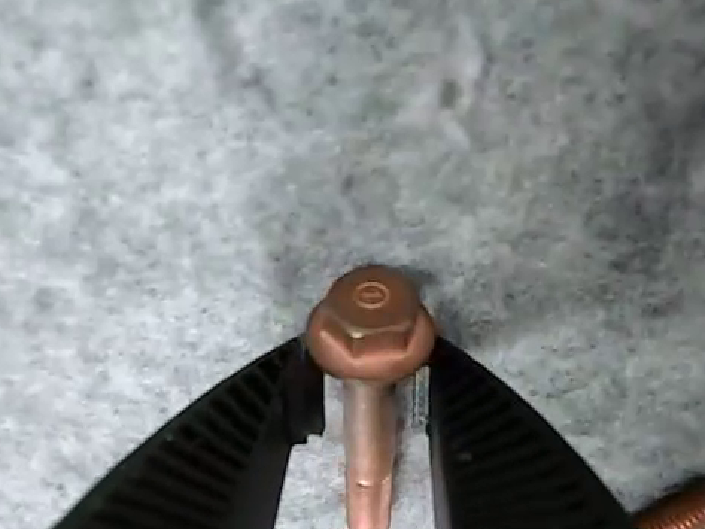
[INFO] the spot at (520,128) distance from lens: 3.8in
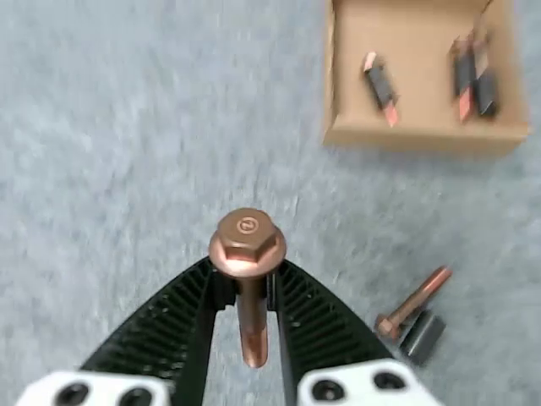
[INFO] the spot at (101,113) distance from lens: 12.9in
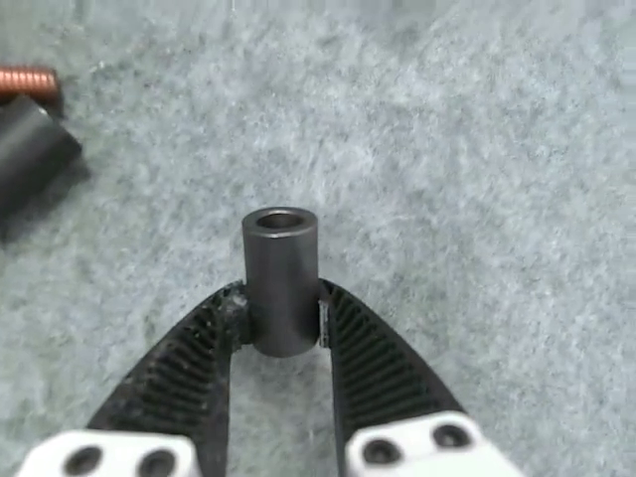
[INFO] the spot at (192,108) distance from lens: 5.2in
